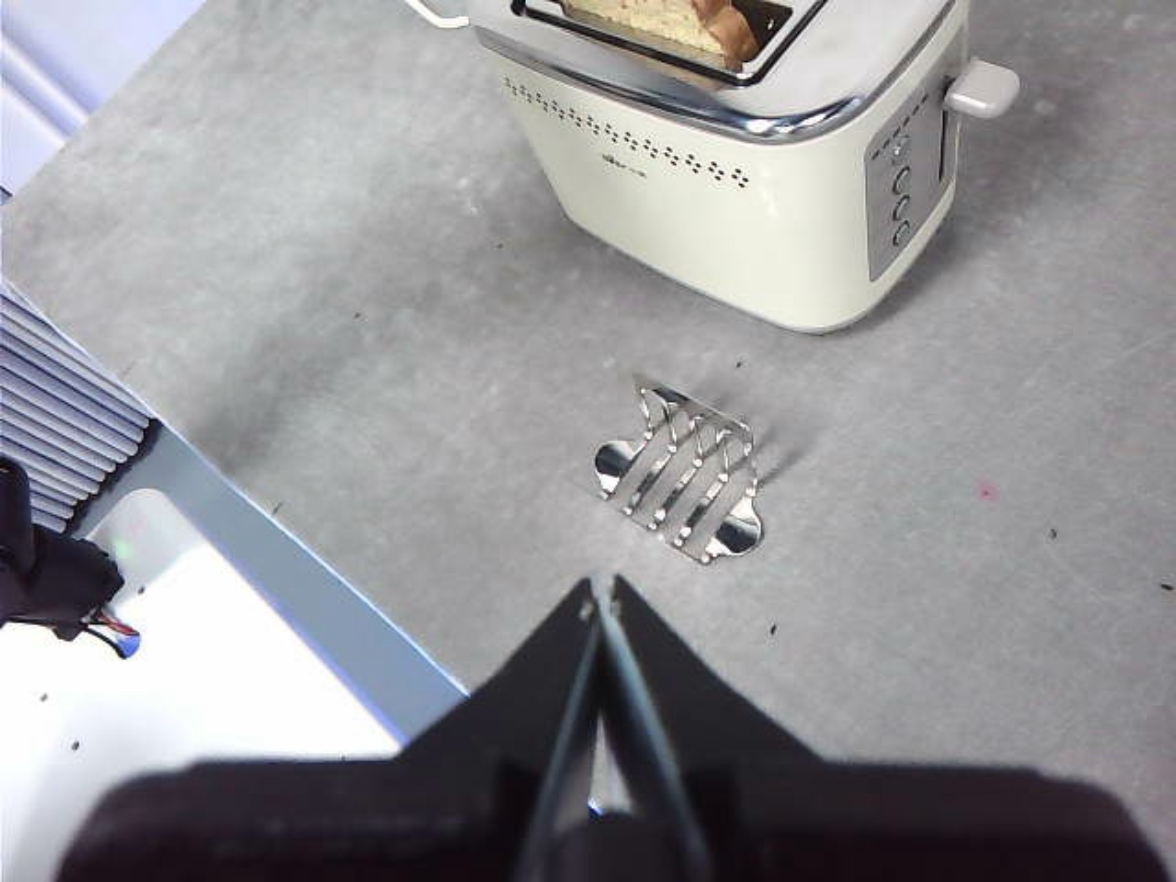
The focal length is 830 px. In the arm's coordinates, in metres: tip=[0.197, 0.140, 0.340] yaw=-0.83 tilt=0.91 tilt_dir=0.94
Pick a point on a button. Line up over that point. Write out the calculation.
Button: at (901, 180)
Spot straight below the gripper: (765, 829)
Error right in the image ≈ 0.099 m
Error up in the image ≈ 0.278 m
Image right, in the arm's axes = (cos(yaw), sin(yaw)) = (cos(-0.83), sin(-0.83)) = (0.675, -0.738)
Image up, in the arm's axes = (-sin(yaw), cos(yaw)) = (0.738, 0.675)
Move = error right × image right + error up × image up = 0.099 × (0.675, -0.738) + 0.278 × (0.738, 0.675) = (0.272, 0.115) m
Goal = tip + move = (0.197, 0.140) + (0.272, 0.115) = (0.469, 0.255) m
Length of the move = √(0.272² + 0.115²) = 0.295 m
Already lined up (within 0.02 m)? 0.295 ≥ 0.02, so no
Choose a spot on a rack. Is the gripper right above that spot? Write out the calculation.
Rack: at (684, 482)
Spot straight below the gripper: (765, 829)
Error right in the image ≈ -0.030 m
Error up in the image ≈ 0.186 m
Image right, in the arm's axes = (cos(yaw), sin(yaw)) = (cos(-0.83), sin(-0.83)) = (0.675, -0.738)
Image up, in the arm's axes = (-sin(yaw), cos(yaw)) = (0.738, 0.675)
Move = error right × image right + error up × image up = -0.030 × (0.675, -0.738) + 0.186 × (0.738, 0.675) = (0.117, 0.148) m
Goal = tip + move = (0.197, 0.140) + (0.117, 0.148) = (0.314, 0.288) m
Length of the move = √(0.117² + 0.148²) = 0.189 m
Lined up (within 0.02 m)? 0.189 ≥ 0.02, so no
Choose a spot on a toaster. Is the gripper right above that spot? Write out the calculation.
Toaster: at (735, 129)
Spot straight below the gripper: (765, 829)
Error right in the image ≈ 0.024 m (measured in the arm's xy plane; from this camera angle, the point appears left of the landing spot)
Error up in the image ≈ 0.262 m
Image right, in the arm's axes = (cos(yaw), sin(yaw)) = (cos(-0.83), sin(-0.83)) = (0.675, -0.738)
Image up, in the arm's axes = (-sin(yaw), cos(yaw)) = (0.738, 0.675)
Move = error right × image right + error up × image up = 0.024 × (0.675, -0.738) + 0.262 × (0.738, 0.675) = (0.210, 0.159) m
Goal = tip + move = (0.197, 0.140) + (0.210, 0.159) = (0.407, 0.299) m
Length of the move = √(0.210² + 0.159²) = 0.263 m
Lined up (within 0.02 m)? 0.263 ≥ 0.02, so no
